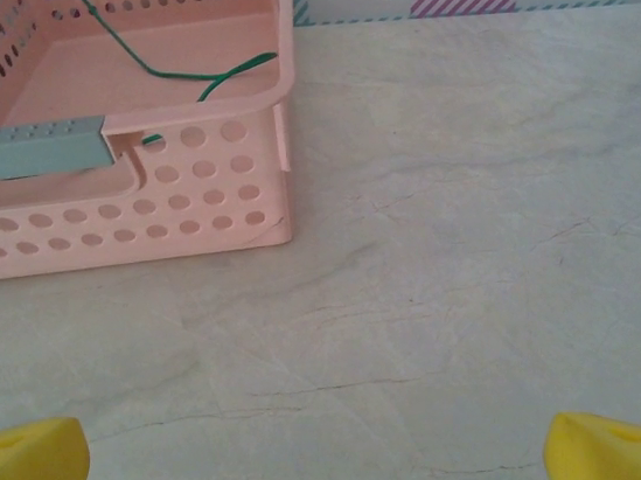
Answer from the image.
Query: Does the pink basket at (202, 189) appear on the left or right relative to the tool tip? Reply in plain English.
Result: Aligning the TCP with the pink basket at (202, 189) requires a shift to the left.
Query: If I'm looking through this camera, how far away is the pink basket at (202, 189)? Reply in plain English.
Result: From where the picture was taken, the pink basket at (202, 189) is about 183 mm away.
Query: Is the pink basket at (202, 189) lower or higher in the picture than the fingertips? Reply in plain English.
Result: The pink basket at (202, 189) is higher in the picture.
